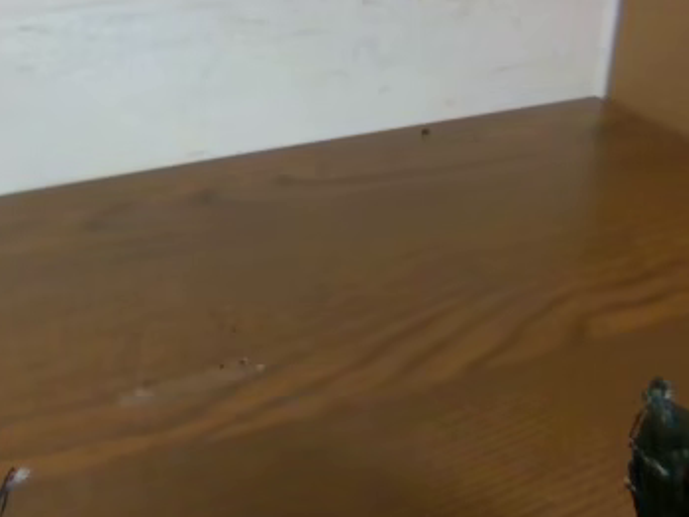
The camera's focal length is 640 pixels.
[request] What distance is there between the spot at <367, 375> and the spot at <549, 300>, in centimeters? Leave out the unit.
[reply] 13.7
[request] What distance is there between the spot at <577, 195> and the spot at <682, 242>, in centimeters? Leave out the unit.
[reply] 9.3
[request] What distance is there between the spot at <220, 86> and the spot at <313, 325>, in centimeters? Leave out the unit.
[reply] 29.0
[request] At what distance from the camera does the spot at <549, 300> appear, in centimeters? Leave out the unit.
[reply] 42.3
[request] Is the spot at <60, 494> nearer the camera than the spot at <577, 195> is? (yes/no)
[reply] yes
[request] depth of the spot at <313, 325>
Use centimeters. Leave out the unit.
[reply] 40.1
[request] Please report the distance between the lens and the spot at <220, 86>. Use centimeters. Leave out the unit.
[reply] 58.6
